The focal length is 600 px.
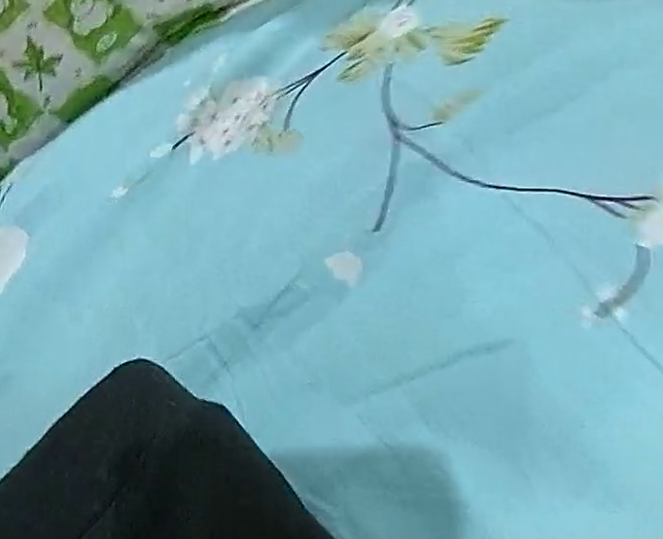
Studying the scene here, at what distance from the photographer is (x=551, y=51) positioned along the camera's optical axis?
210 mm

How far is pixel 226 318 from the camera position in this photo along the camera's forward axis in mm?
195

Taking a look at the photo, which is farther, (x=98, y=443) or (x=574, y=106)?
(x=574, y=106)

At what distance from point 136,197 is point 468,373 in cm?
15.4

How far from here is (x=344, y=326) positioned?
0.591ft

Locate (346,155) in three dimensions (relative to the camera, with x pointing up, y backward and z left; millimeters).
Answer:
(41, -215, -6)

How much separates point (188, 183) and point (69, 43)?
119 millimetres

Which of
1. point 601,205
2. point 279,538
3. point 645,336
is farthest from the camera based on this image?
point 601,205

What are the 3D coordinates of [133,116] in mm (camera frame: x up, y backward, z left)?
(77, -271, 90)

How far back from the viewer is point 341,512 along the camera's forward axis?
0.501ft

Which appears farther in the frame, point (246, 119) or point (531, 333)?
point (246, 119)

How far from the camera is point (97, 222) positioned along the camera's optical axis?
242 mm

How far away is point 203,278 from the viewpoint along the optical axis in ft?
0.680

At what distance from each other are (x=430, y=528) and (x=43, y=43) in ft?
0.926

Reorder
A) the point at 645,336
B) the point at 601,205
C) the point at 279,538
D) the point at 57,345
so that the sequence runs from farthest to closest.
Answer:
the point at 57,345
the point at 601,205
the point at 645,336
the point at 279,538

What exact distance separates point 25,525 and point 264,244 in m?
0.119

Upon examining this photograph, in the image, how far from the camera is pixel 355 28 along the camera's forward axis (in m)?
0.255

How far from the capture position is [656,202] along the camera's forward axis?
0.546 ft

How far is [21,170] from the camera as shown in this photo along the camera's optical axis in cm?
28.1

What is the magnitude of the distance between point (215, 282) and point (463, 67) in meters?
0.124

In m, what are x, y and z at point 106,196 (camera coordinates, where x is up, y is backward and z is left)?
(0.035, -0.249, 0.096)

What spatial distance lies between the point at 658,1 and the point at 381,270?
0.542 feet

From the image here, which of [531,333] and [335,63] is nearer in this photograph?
[531,333]
